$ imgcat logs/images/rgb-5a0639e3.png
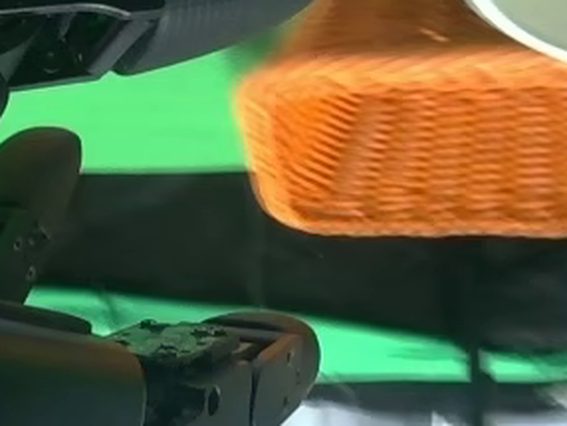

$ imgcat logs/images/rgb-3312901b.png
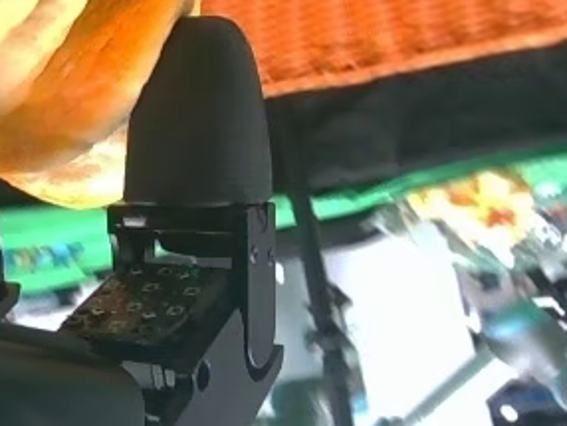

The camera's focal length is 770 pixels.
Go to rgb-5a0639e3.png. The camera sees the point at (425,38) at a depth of 257mm.
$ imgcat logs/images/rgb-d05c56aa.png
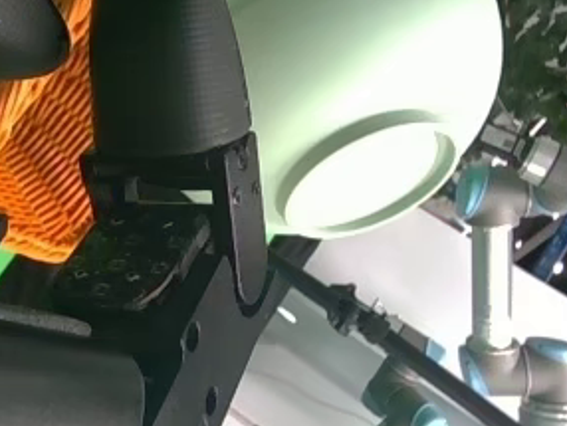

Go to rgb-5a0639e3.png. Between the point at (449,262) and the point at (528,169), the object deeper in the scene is the point at (449,262).
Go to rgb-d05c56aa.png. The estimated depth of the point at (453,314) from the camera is 2058mm.
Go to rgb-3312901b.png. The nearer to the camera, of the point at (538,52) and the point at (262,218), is the point at (262,218).
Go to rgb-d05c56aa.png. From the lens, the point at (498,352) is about 1617mm away.
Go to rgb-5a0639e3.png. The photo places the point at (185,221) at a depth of 882mm.
